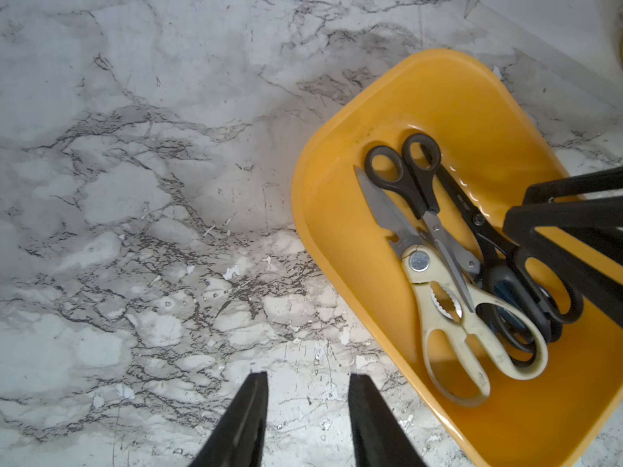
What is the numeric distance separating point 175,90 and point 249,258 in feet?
0.44

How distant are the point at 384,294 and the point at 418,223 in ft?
0.19

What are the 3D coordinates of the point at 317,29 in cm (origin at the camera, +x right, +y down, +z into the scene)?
(0.5, -16.2, 22.6)

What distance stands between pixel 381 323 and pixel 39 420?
0.24m

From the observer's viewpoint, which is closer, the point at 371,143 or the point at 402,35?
the point at 371,143

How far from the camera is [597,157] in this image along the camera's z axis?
0.26 metres

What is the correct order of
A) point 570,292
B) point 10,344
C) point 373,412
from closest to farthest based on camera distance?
1. point 373,412
2. point 10,344
3. point 570,292

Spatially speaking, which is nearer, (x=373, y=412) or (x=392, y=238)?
(x=373, y=412)

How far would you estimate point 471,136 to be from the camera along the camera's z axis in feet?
0.65

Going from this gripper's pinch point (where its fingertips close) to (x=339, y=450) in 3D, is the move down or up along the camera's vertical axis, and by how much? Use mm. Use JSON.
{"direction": "down", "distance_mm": 105}

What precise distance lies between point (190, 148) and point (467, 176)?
220mm

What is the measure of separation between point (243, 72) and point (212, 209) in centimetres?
10.7

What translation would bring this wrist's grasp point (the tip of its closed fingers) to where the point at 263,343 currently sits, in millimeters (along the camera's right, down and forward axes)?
(-35, 26, 103)

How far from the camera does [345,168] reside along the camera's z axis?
209mm

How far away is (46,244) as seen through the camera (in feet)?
0.59

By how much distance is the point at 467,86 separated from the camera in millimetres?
177

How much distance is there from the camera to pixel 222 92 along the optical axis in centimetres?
20.8

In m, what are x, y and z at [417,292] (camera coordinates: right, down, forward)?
(0.081, 0.043, 0.202)

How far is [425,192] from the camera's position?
199 millimetres

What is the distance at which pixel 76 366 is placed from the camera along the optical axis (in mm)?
175

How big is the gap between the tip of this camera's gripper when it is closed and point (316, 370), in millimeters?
118

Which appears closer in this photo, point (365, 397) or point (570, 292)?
point (365, 397)

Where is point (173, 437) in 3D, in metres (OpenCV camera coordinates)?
(-0.098, 0.136, 0.182)

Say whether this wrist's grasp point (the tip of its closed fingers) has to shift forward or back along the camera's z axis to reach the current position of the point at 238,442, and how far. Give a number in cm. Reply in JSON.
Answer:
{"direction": "back", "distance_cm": 3.0}

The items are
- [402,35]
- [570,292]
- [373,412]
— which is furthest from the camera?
[402,35]

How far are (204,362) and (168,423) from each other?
4.5cm

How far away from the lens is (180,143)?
199 mm
